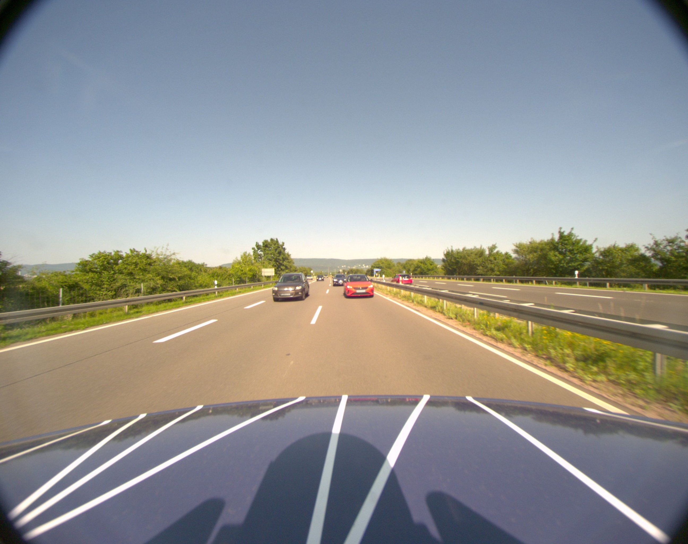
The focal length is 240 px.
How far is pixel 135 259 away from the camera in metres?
15.3

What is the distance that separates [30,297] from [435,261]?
65.4 m

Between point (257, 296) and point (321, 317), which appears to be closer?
point (321, 317)

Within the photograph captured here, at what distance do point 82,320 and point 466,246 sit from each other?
43.7 m

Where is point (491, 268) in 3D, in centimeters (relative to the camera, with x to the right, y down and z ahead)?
(2122, -90, 3508)

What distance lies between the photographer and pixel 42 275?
10.7 m

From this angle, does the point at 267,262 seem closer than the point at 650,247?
No

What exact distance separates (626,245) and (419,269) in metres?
44.9

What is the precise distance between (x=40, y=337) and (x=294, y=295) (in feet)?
29.5

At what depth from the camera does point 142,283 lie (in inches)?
567

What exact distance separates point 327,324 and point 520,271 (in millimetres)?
30447

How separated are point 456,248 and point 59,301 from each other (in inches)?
1906

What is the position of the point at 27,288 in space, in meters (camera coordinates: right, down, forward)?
(-13.66, 0.60, 10.38)

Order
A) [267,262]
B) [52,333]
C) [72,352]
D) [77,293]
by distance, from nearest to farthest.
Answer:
[72,352] → [52,333] → [77,293] → [267,262]

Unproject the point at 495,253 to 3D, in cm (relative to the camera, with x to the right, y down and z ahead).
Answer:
(2173, -312, 3507)

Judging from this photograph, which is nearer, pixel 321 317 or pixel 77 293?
pixel 321 317

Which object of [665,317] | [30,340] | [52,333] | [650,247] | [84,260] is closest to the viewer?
[30,340]

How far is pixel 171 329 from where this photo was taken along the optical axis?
26.7 ft

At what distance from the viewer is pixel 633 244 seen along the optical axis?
64.8ft

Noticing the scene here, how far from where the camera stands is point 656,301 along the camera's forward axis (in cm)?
1163

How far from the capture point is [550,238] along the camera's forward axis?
26.1 meters

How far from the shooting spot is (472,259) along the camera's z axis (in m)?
38.4

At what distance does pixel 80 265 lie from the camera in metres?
13.7
